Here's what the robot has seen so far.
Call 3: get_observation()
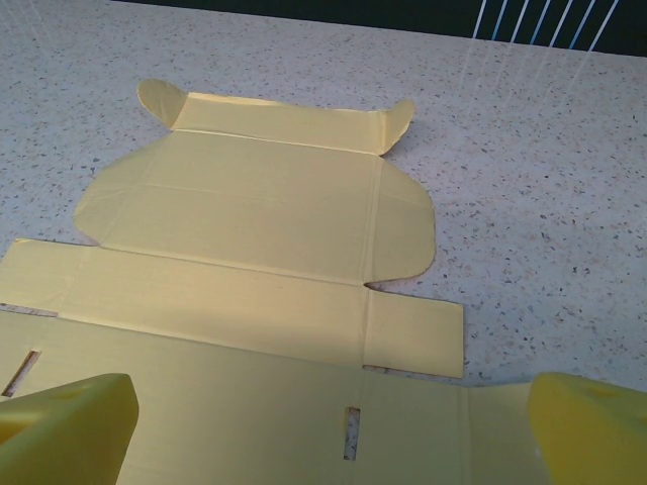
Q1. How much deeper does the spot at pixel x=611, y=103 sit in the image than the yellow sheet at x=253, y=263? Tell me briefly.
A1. Estimated 10.9 cm.

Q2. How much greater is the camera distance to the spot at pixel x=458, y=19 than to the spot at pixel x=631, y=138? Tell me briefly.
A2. Just about 9.2 cm.

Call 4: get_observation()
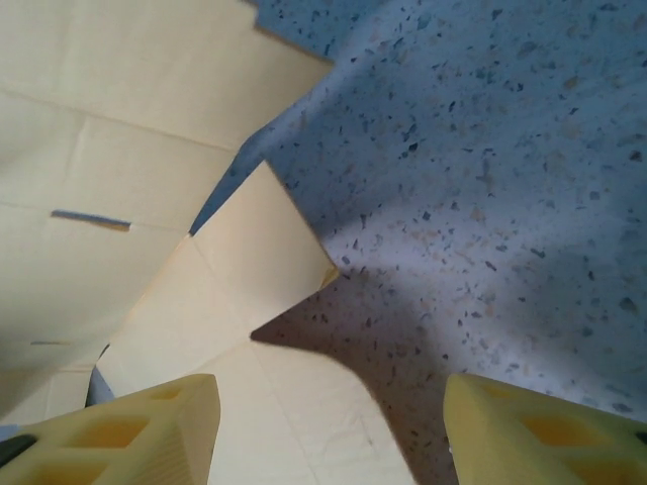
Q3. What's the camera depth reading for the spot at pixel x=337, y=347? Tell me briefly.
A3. Around 14.3 cm.

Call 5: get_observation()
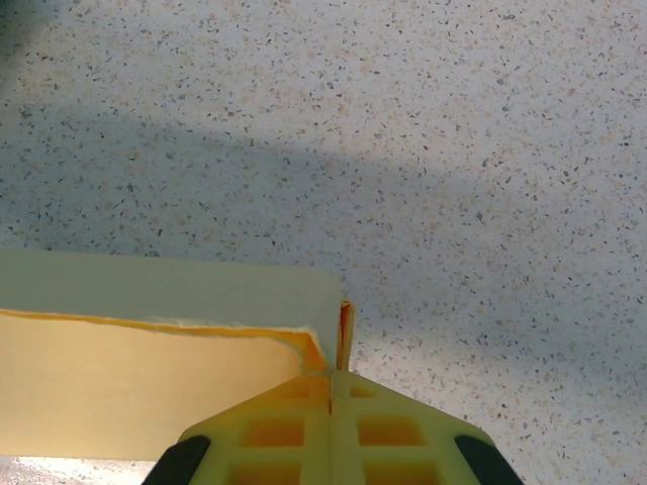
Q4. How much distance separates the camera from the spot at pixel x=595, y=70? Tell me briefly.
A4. Roughly 23.7 cm from the viewpoint.

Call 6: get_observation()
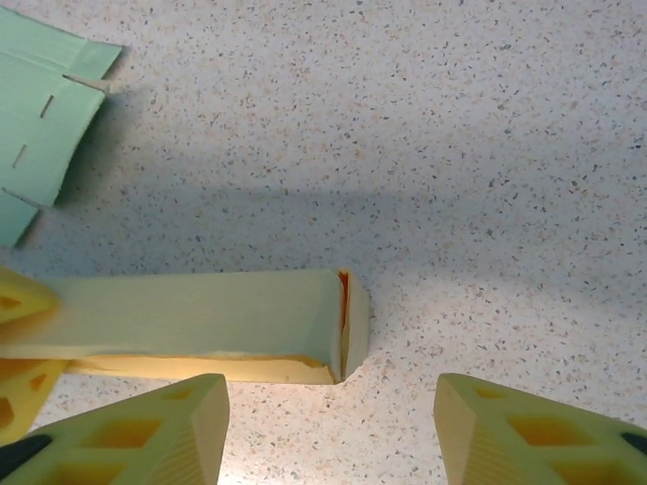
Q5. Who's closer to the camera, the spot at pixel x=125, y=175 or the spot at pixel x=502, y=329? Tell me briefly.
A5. The spot at pixel x=502, y=329.

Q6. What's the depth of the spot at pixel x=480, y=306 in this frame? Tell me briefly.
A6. Close to 23.3 cm.

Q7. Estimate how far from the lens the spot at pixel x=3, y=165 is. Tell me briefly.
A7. Approximately 31.2 cm.

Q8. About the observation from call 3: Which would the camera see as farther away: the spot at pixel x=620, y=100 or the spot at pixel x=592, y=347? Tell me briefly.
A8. The spot at pixel x=620, y=100 is further.

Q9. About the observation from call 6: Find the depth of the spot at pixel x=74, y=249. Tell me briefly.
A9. It's 28.6 cm away.

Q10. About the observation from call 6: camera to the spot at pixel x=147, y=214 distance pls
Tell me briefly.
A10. I'd say 28.2 cm.

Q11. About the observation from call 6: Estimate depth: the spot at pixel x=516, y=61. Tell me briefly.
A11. I'd say 25.9 cm.

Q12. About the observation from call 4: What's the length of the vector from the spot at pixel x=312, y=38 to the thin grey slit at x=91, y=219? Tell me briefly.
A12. It's about 9.1 cm.

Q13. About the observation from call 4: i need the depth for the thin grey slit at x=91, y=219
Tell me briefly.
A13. Looks like 11.6 cm.

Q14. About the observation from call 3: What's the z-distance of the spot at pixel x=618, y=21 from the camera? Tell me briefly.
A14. I'd say 35.8 cm.

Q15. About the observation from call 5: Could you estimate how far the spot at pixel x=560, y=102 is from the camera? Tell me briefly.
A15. Depth: 23.2 cm.

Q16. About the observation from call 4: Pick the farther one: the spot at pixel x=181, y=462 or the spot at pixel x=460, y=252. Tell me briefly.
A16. Probably the spot at pixel x=460, y=252.

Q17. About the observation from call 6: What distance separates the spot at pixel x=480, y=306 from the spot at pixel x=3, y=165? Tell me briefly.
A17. I get 37.1 cm.

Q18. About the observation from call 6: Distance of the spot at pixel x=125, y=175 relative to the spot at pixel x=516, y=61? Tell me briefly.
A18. roughly 28.5 cm

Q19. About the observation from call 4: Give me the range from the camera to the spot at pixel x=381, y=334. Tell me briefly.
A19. I'd estimate 13.0 cm.

